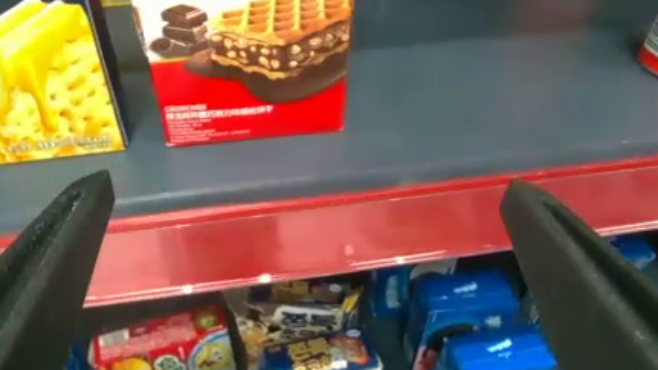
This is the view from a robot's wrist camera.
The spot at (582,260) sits 0.098 meters from the camera.
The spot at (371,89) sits 0.321 meters from the camera.
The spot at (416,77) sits 0.336 meters from the camera.
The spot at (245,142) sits 0.271 meters from the camera.
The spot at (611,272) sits 0.097 meters from the camera.
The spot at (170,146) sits 0.265 meters from the camera.
